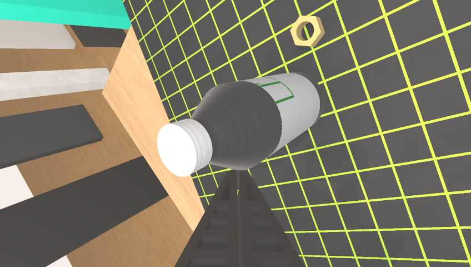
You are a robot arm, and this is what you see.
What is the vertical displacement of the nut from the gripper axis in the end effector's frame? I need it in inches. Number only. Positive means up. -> 2.7
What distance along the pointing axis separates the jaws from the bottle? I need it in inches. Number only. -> 1.8
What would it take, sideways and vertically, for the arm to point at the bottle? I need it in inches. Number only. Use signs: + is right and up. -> [0.1, 0.5]
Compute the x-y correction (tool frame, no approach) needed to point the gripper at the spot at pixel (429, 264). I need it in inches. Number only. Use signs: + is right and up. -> [7.1, -5.4]
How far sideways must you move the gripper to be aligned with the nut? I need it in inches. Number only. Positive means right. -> 2.4
